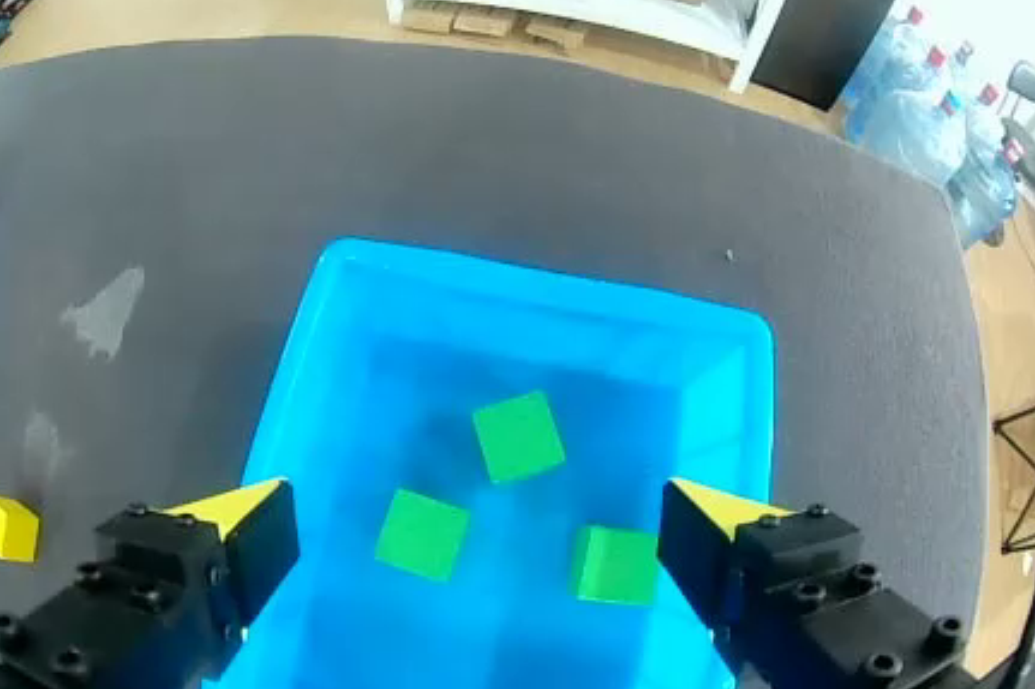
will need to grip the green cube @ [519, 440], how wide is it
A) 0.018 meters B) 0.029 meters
B

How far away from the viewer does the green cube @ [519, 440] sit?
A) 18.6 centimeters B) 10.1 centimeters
A

